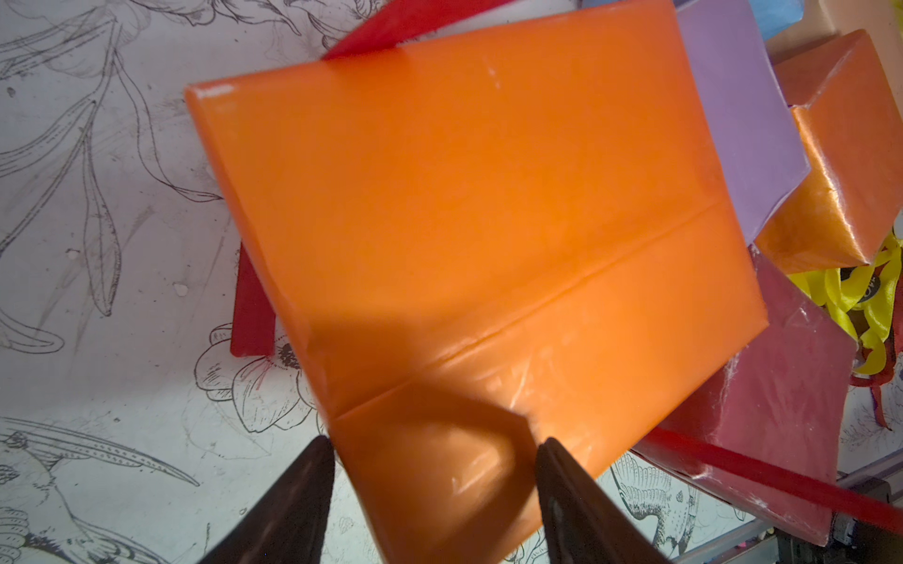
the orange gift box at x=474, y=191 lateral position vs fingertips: Right: 11 mm
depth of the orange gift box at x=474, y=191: 91 mm
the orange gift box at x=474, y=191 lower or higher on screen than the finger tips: Higher
